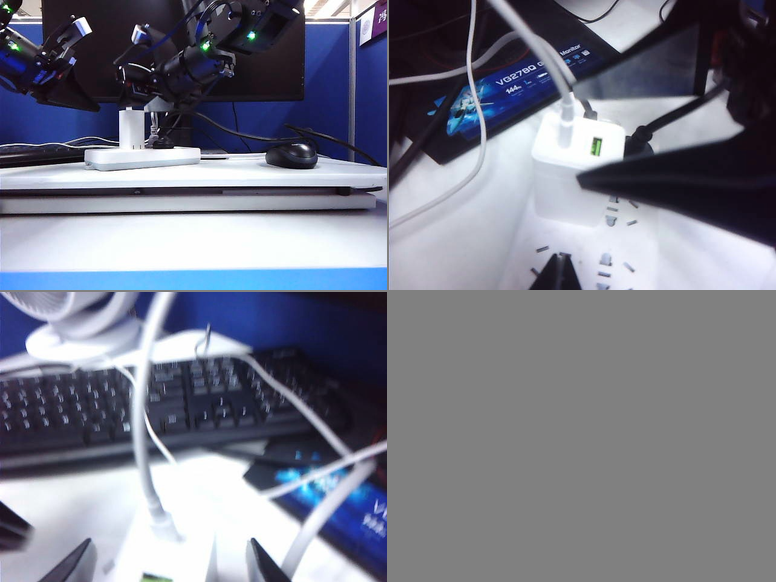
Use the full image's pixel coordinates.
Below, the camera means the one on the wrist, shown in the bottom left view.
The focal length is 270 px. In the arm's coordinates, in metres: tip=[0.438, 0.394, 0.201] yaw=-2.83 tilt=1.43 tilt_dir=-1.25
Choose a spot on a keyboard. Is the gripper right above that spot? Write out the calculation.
Keyboard: at (152, 407)
Where the gripper would land: (174, 560)
Error right in the picture: about -0.044 m
Error up in the picture: about 0.182 m
Picture right, in the arm's axes = (cos(yaw), sin(yaw)) = (cos(-2.83), sin(-2.83)) = (-0.952, -0.307)
Picture up, in the arm's axes = (-sin(yaw), cos(yaw)) = (0.307, -0.952)
Move = error right * picture right + error up * picture up = -0.044 * (-0.952, -0.307) + 0.182 * (0.307, -0.952) = (0.098, -0.160) m
Target = tip + move = (0.438, 0.394) + (0.098, -0.160) = (0.536, 0.234) m
Length of the move = sqrt(0.098^2 + (-0.160)^2) = 0.188 m
Lined up (within 0.02 m)? 0.188 >= 0.02, so no
